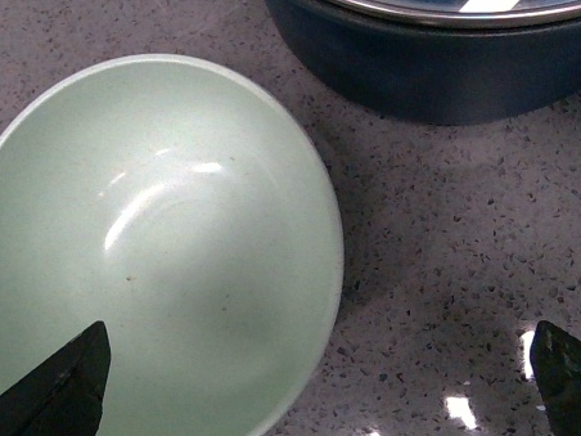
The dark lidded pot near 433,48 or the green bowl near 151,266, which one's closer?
Closer: the dark lidded pot

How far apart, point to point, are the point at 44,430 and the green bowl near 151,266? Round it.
Approximately 13 cm.

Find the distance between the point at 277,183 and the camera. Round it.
The camera is 19 cm from the point at 277,183.

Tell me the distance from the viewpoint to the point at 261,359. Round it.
It's roughly 19 cm from the lens.

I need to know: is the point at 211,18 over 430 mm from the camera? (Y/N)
N

